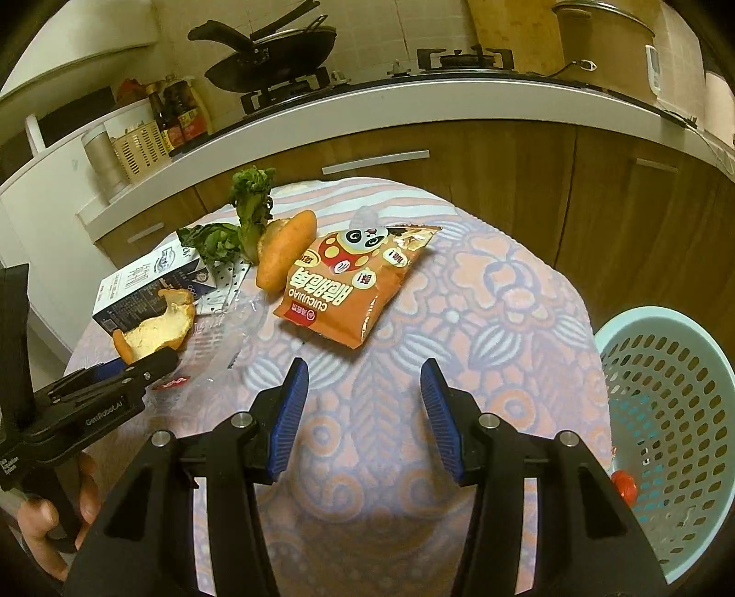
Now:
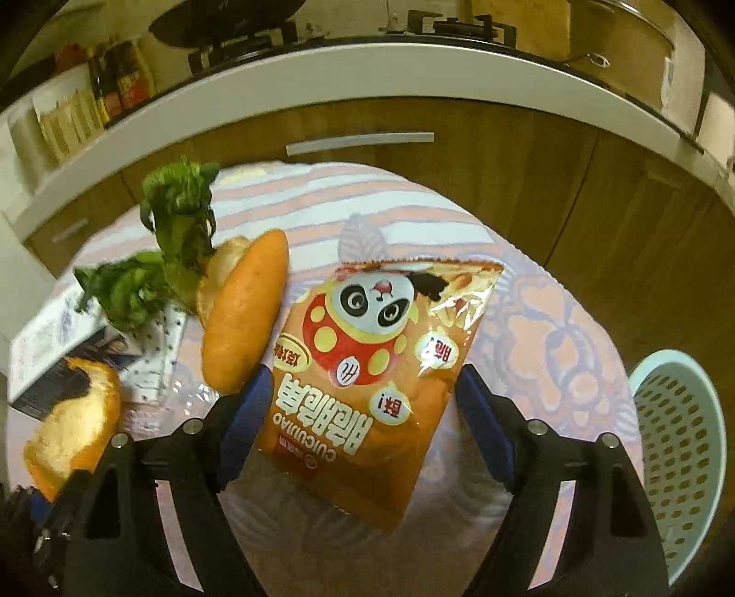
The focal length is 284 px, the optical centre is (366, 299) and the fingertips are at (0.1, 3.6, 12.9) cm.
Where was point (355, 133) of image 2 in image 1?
[373, 156]
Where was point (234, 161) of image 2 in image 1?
[285, 181]
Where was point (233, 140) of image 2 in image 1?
[282, 165]
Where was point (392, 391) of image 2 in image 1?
[367, 271]
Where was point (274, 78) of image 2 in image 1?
[311, 118]
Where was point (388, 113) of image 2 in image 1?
[397, 138]
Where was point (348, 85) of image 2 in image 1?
[362, 120]
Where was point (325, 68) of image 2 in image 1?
[345, 110]
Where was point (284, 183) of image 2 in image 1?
[318, 192]
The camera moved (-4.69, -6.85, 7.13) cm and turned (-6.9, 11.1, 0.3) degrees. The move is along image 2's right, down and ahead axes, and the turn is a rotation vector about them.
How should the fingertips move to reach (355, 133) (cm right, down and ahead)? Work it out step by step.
In image 1: (373, 156)
Lens distortion: large, but it mostly cancels out here
Without the rotation = (373, 156) rotated by (6.9, -11.1, -0.3) degrees = (315, 108)
Shift in x = 315 - 355 = -40 px
Pixels from centre = 315 - 366 = -51 px
Depth = (focal length * move right - pixels from centre * move ahead) / shift = (284 * (-4.69) - (-51) * 7.13) / (-40) = (-1331.96 - (-363.63)) / (-40) = -968.33 / (-40) = 24.2 cm
Right of the camera ≈ -1.0 cm
Down from the camera ≈ -16.2 cm
From the fingertips = (right, down, depth) - fingertips = (-1.0, -16.2, 24.2) - (0.1, 3.6, 12.9) = (-1.1, -19.8, 11.3) cm
Would the fingertips close on that exact spot? no
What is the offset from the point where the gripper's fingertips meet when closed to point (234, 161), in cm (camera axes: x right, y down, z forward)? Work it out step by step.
In image 1: (285, 181)
Lens distortion: too large to triangulate
Depth ≈ 25.0 cm
Right of the camera ≈ -14.0 cm
Down from the camera ≈ -14.5 cm
From the fingertips = (right, down, depth) - fingertips = (-14.0, -14.5, 25.0) - (0.1, 3.6, 12.9) = (-14.1, -18.1, 12.1) cm
Would the fingertips close on that exact spot? no
